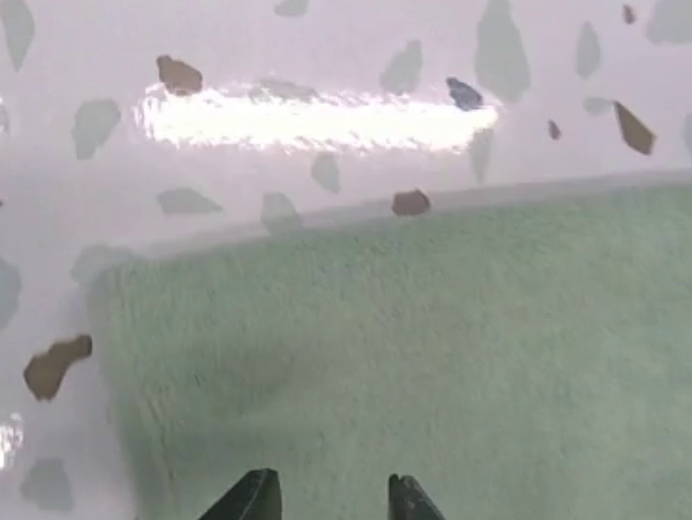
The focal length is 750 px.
Q1. If the end effector travels 4 cm straight along where it's pointed, does it stop short of the green towel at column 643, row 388?
A1. Yes.

Q2. Where does the green towel sit laterally compared with the fingertips? Measure in cm. No need to be exact.
A2. 9 cm right.

